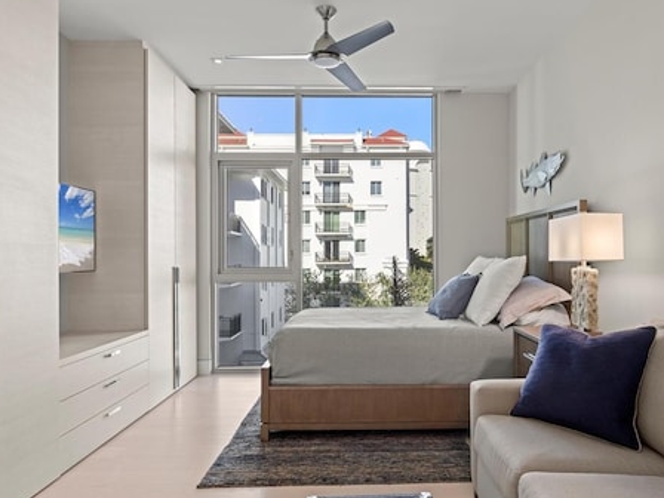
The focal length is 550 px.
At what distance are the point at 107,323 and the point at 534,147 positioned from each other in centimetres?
368

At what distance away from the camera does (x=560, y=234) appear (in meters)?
2.92

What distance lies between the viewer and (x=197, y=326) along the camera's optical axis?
553 cm

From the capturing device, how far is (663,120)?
2439 millimetres

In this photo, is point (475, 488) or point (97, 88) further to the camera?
point (97, 88)

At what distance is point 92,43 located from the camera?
169 inches

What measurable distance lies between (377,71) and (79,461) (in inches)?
144

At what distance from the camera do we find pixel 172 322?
4789 millimetres

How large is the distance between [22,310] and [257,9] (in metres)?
2.31

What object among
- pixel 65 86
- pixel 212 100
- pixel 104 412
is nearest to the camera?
pixel 104 412

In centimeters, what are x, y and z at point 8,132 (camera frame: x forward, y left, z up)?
(262, 143, 52)

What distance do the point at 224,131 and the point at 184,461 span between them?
11.5 ft

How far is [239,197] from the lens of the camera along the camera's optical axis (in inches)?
224

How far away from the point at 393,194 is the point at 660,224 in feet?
11.0

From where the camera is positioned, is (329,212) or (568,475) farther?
(329,212)

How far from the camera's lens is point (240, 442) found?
11.1 ft

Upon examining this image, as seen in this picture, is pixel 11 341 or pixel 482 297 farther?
pixel 482 297

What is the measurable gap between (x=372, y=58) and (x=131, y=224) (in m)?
2.29

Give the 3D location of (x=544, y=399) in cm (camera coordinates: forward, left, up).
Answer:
(201, -81, -57)

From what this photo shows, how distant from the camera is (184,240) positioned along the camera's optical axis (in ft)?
16.9

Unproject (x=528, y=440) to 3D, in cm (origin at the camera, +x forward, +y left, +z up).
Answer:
(184, -69, -67)

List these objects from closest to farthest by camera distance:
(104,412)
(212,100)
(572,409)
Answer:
(572,409) < (104,412) < (212,100)

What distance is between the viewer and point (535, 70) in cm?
453
